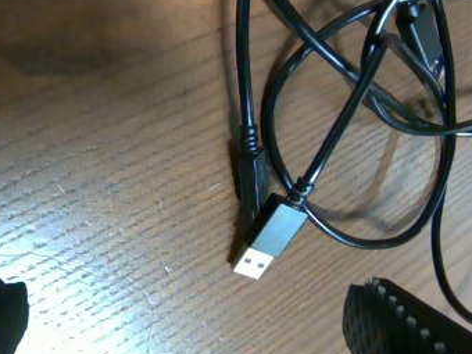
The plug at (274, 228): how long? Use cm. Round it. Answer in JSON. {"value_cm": 3}
